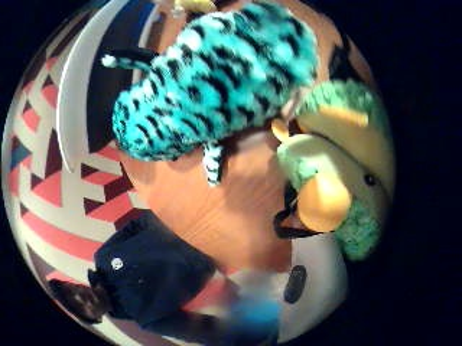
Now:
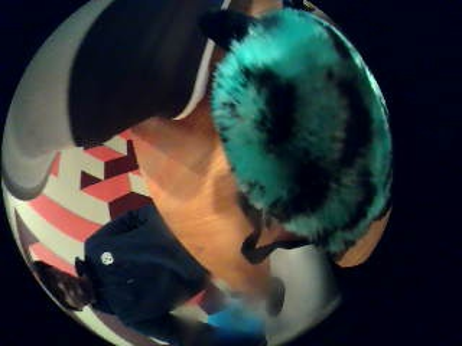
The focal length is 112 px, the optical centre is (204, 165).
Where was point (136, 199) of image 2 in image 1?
[139, 214]
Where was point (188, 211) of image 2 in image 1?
[156, 190]
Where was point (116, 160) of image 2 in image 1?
[113, 182]
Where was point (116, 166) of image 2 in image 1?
[114, 188]
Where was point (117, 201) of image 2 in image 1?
[121, 218]
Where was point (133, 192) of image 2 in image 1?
[135, 208]
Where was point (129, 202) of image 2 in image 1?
[133, 218]
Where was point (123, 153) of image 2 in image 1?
[118, 174]
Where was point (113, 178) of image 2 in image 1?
[114, 199]
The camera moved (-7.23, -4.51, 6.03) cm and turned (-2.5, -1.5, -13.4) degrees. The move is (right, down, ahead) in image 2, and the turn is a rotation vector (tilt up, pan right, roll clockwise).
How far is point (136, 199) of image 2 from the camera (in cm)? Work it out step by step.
In image 1: (139, 214)
Lens distortion: too large to triangulate
Depth ≈ 106.5 cm
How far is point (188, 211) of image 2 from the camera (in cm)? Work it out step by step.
In image 1: (156, 190)
Lens distortion: small
Corrected for the turn = (156, 190) rotated by (2.5, 1.5, 13.4) degrees = (156, 173)
Disparity in y = 173 − 211 = -38 px
Pixels from centre = 173 − 165 = 8 px
Depth = (focal length × move down − pixels from centre × move ahead) ÷ disparity = (112 × (-4.51) − 8 × 6.03) ÷ (-38) = (-505.12 − 48.24) ÷ (-38) = -553.36 ÷ (-38) = 14.6 cm
